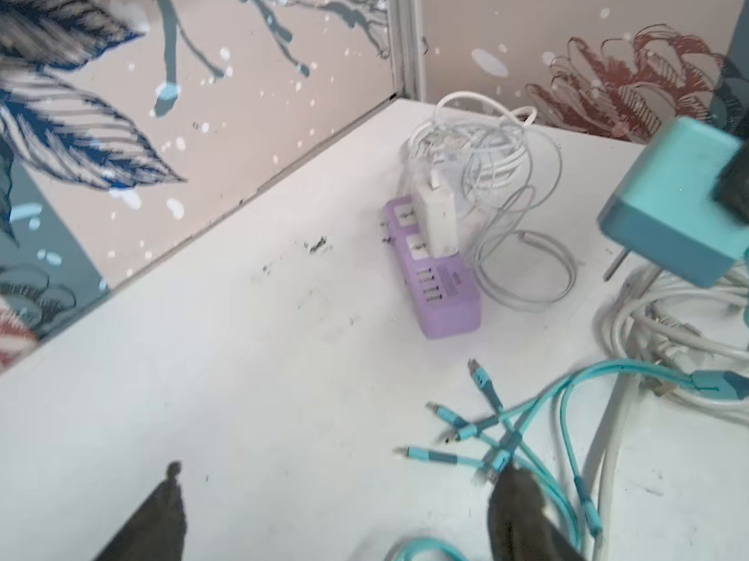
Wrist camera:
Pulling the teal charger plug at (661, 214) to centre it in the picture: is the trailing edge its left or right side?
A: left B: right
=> B
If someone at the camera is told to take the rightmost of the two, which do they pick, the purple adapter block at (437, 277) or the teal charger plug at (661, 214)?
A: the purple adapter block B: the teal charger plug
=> B
